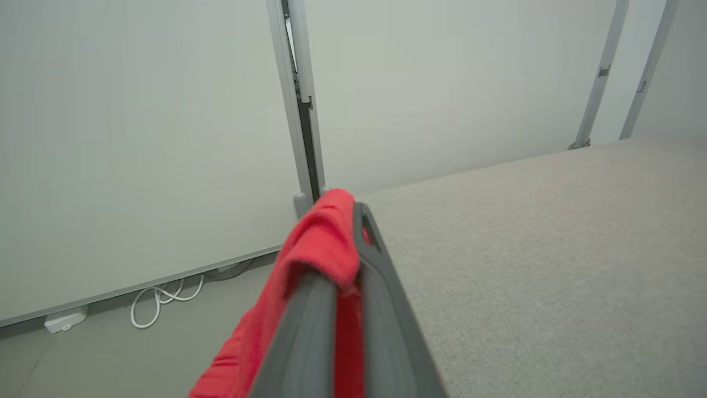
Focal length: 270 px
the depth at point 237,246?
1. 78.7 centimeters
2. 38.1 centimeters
1
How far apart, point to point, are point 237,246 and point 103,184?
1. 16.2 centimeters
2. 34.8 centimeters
2
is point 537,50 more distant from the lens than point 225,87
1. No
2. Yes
2
